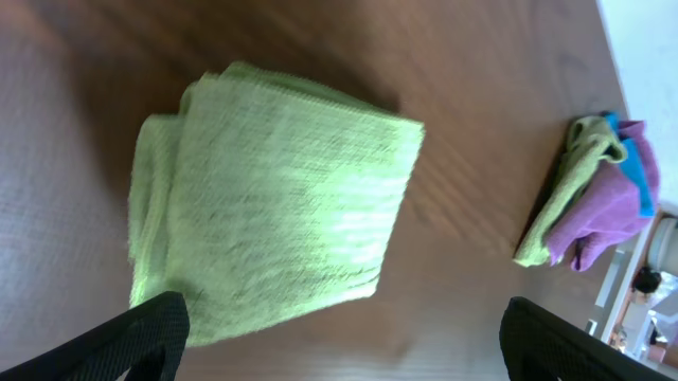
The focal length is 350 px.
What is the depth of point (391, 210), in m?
0.221
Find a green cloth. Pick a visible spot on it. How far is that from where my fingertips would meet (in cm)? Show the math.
Where the fingertips would meet: at (338, 312), depth ≈ 9.5 cm
Green cloth: at (271, 173), depth ≈ 15.1 cm
Ahead = object depth − fingertip depth = 15.1 − 9.5 = 5.6 cm
Right of the fingertips ≈ -3.0 cm
Down from the fingertips ≈ -4.2 cm
Straight-line distance = √(ahead² + right² + down²) = √(5.6² + (-3.0)² + (-4.2)²) = 7.6 cm
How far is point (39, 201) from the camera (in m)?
0.139
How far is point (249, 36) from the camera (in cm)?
17.4
